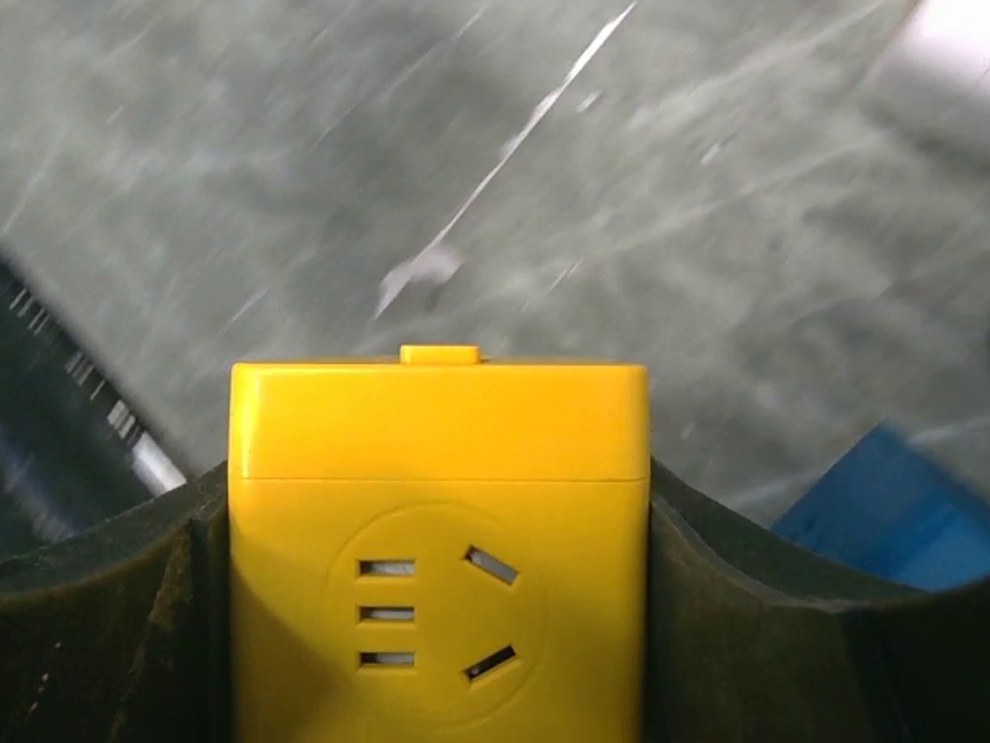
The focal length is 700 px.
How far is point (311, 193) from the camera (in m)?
0.229
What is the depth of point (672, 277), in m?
0.194
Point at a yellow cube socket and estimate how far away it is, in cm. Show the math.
Pixel: (439, 475)
Edges: (232, 544), (644, 544)
Span in pixels = 644 − 232 = 412 px
True span ≈ 5.6 cm
Distance from the camera = focal length × true span ÷ span in pixels = 700 × 5.6 ÷ 412 = 9.5 cm
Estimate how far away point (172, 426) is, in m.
0.268
